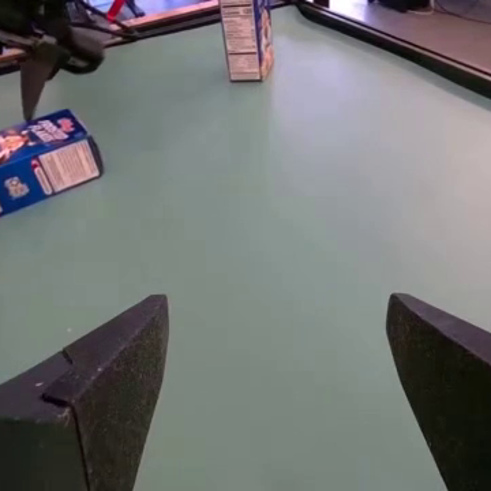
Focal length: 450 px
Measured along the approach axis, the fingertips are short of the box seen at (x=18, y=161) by 27.5 cm.
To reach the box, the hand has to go left.
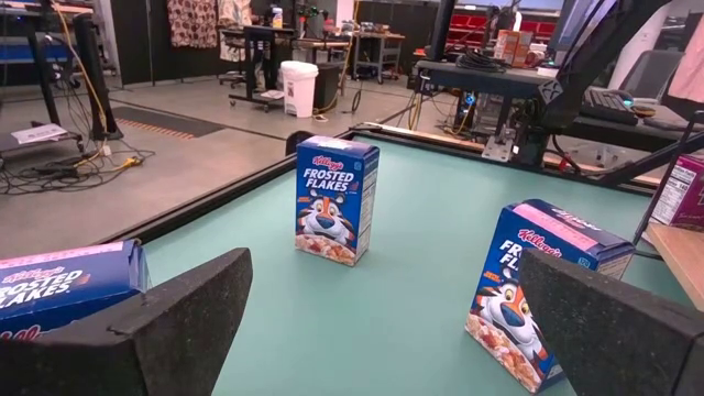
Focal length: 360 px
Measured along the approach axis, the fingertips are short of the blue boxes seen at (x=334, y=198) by 24.2 cm.
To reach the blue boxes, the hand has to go left.
